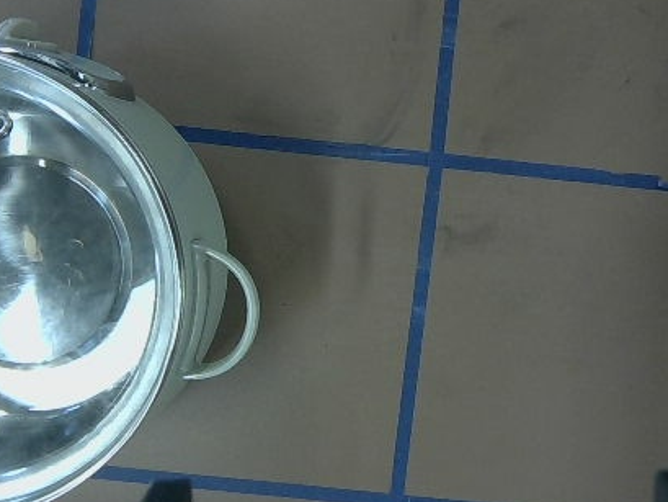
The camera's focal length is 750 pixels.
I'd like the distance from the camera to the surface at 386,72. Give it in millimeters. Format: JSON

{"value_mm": 503}

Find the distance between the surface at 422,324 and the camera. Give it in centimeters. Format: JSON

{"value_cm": 52.2}

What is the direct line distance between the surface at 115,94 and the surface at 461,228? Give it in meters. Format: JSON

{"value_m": 0.240}

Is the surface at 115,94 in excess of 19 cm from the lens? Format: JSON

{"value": true}

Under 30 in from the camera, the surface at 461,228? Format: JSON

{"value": true}

